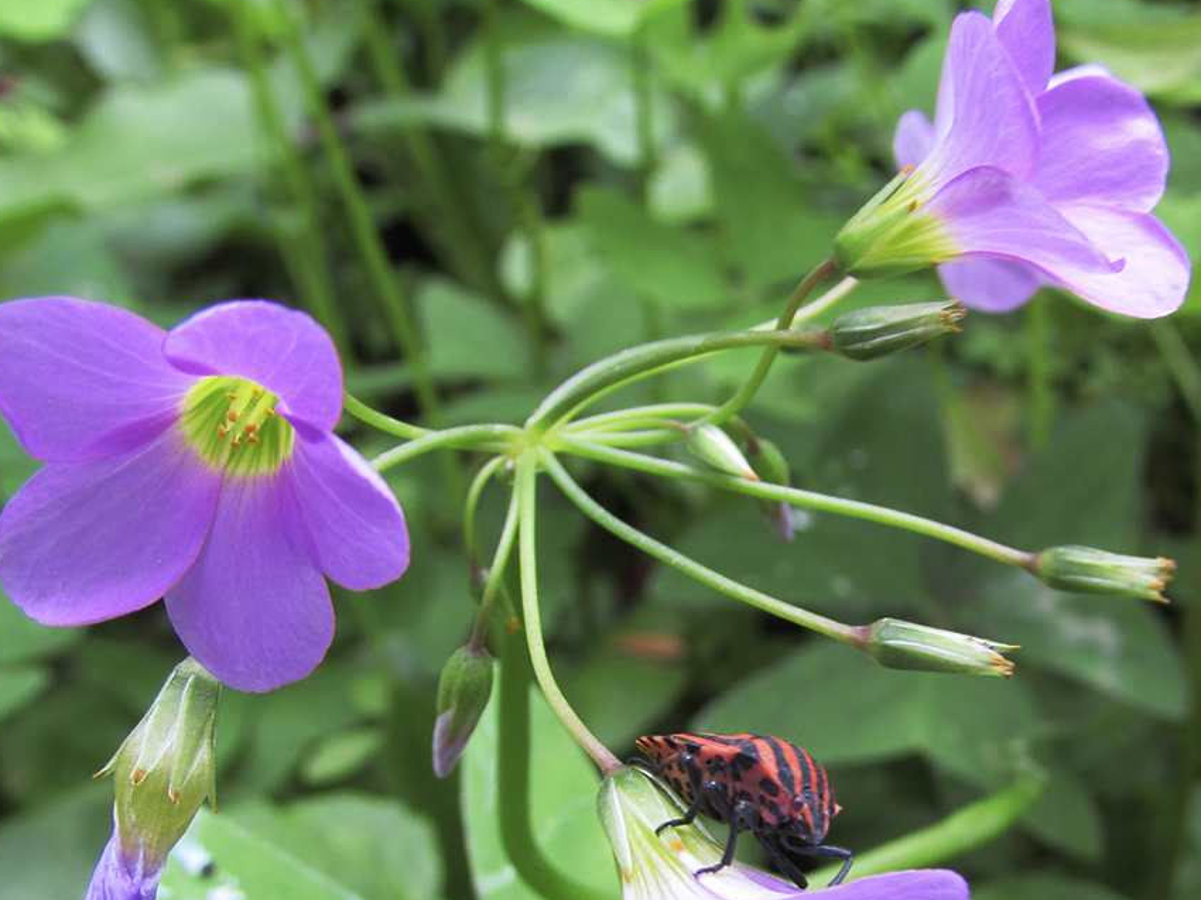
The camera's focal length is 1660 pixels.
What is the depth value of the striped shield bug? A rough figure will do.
Approximately 66 mm
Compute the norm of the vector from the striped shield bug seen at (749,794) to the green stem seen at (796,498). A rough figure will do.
Approximately 12 mm
